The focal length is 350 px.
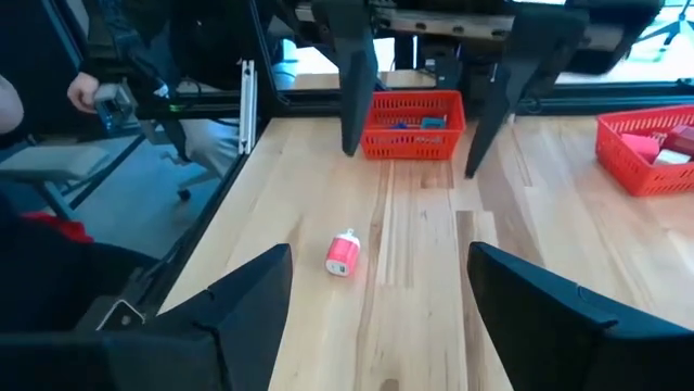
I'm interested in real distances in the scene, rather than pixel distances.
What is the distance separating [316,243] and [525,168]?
0.989 feet

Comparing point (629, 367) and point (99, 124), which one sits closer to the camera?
point (629, 367)

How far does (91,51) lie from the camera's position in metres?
0.612

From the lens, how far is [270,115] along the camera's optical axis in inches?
25.43

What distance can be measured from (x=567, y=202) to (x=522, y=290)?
41.6cm

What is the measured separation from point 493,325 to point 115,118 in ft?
9.539

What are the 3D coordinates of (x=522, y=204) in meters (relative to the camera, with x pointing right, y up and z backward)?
(0.207, -0.011, -0.434)

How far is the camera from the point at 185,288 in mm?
392

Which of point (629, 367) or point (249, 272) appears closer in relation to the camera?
point (629, 367)

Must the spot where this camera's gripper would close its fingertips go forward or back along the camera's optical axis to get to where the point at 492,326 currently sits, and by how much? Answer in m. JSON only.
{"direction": "back", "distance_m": 0.017}

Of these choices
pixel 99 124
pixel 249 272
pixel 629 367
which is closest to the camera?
pixel 629 367

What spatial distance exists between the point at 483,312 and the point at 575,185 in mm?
433

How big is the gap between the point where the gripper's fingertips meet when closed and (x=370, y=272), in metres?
0.284

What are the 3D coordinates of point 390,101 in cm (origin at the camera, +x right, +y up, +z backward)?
(5.8, 15.0, -56.3)

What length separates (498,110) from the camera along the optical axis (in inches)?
6.49

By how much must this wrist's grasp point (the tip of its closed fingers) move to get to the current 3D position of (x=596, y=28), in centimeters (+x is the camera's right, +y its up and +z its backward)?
(10.4, 9.7, -5.5)

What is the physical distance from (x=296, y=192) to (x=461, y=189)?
22.4 cm

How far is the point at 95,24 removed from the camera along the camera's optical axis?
0.588 meters

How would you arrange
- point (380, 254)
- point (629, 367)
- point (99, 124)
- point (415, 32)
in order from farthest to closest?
point (99, 124)
point (380, 254)
point (415, 32)
point (629, 367)

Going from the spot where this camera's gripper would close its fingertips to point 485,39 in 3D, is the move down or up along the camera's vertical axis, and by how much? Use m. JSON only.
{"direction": "up", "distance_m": 0.101}

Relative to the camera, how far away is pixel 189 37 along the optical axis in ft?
2.354

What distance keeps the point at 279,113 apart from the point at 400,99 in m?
0.227

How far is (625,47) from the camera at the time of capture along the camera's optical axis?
0.541ft

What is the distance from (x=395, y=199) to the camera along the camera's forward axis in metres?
0.464

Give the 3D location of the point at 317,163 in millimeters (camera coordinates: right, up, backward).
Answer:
(-57, 49, -536)

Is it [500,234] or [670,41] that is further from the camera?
[670,41]

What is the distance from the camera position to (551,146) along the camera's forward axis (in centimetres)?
51.0
